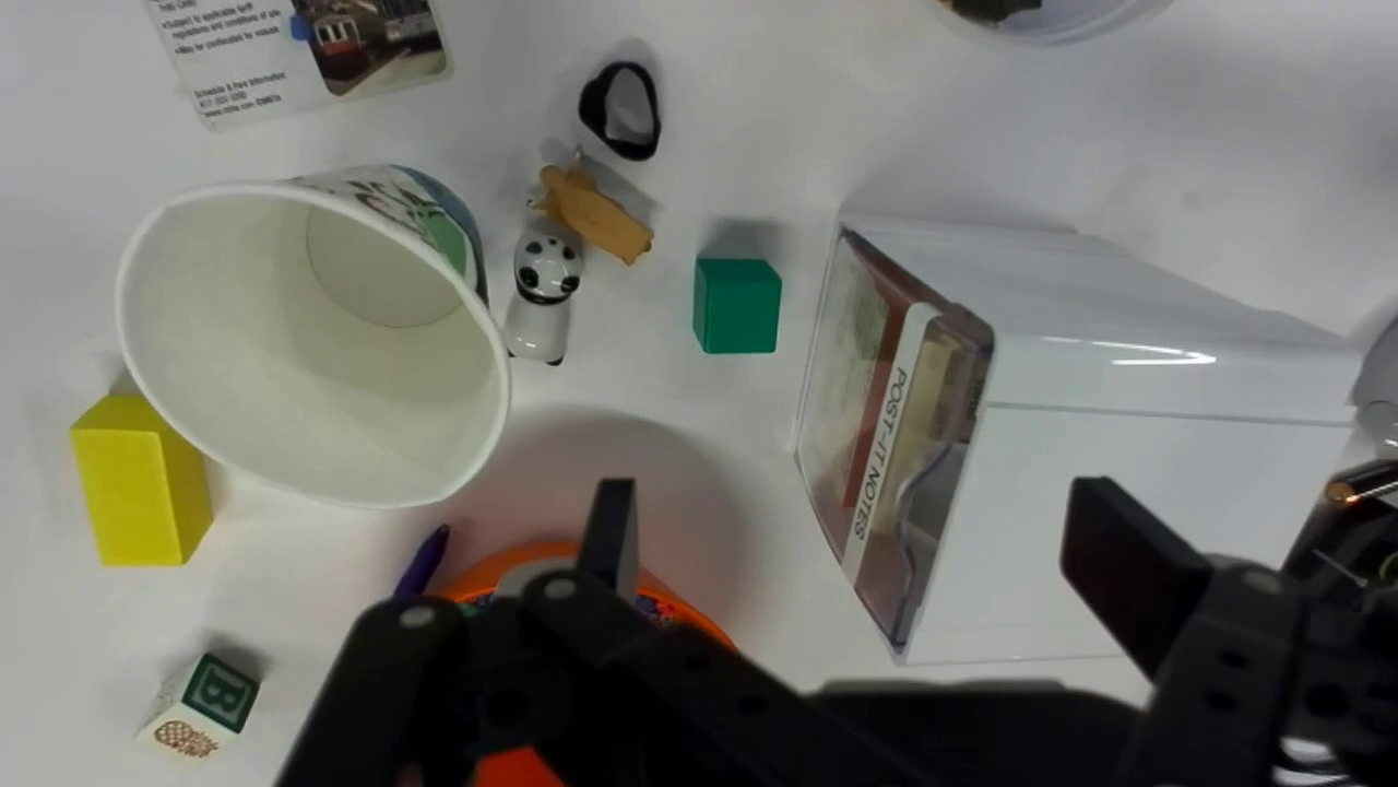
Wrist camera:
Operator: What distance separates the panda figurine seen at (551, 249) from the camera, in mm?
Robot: Around 300 millimeters
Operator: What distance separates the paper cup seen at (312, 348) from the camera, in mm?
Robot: Around 266 millimeters
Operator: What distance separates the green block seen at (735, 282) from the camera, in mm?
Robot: Around 307 millimeters
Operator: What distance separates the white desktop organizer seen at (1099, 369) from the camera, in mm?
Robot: Around 214 millimeters
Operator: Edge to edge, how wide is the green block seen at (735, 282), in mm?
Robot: Around 33 millimeters
